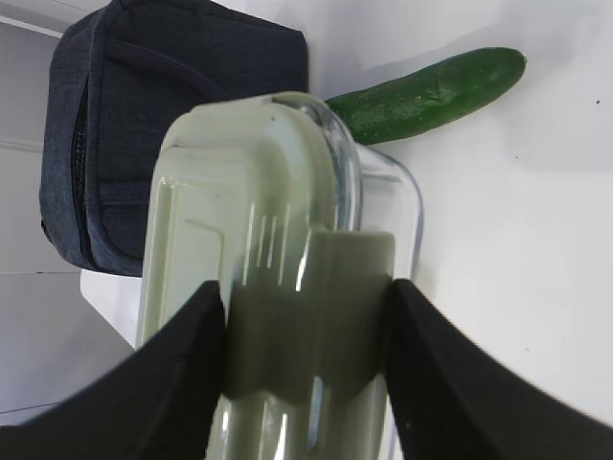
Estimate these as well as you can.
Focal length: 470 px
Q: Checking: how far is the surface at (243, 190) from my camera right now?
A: 4.6in
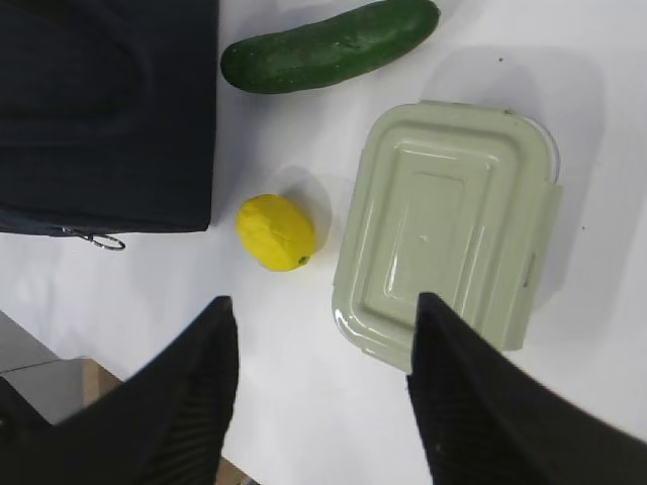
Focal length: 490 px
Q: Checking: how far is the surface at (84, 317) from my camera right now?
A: 21.9in
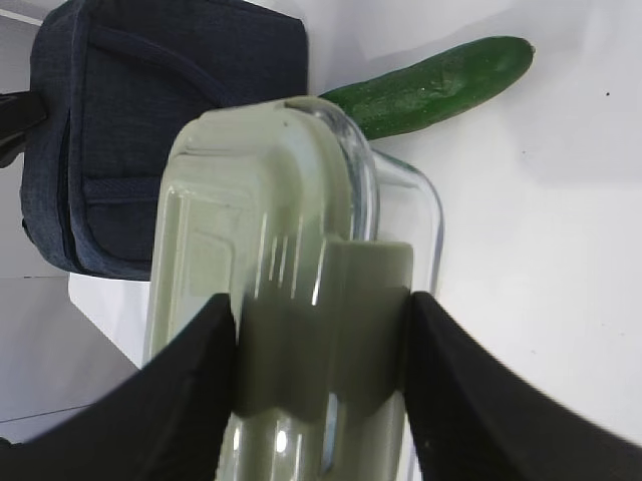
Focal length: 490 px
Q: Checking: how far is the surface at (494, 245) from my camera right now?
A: 12.2in
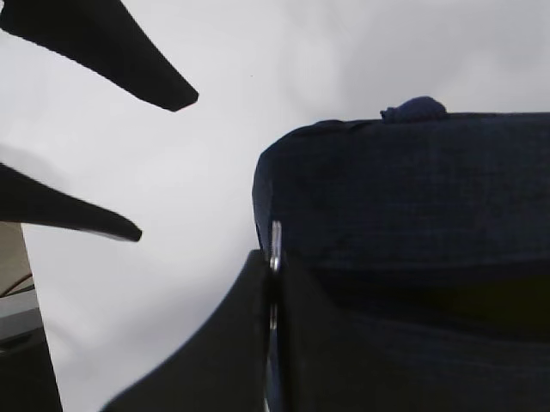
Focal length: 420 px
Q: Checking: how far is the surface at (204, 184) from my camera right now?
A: 14.2in
